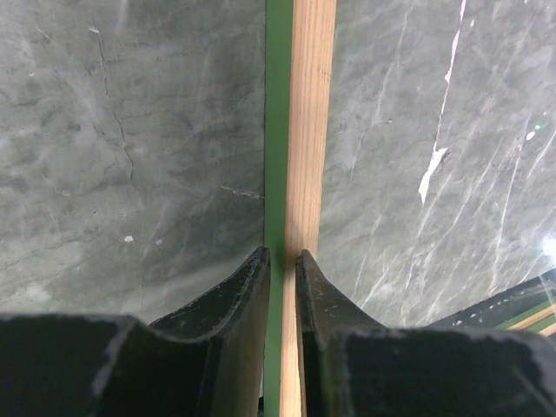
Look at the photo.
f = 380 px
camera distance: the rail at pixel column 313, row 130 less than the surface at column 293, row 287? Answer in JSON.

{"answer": true}

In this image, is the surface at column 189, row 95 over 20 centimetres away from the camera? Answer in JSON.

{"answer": false}

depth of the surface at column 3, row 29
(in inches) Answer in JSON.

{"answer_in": 4}

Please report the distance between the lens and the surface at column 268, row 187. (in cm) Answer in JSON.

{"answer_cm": 15}

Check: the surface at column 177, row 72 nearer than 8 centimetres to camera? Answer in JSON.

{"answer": false}

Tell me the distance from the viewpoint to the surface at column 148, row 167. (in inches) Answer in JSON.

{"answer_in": 5}

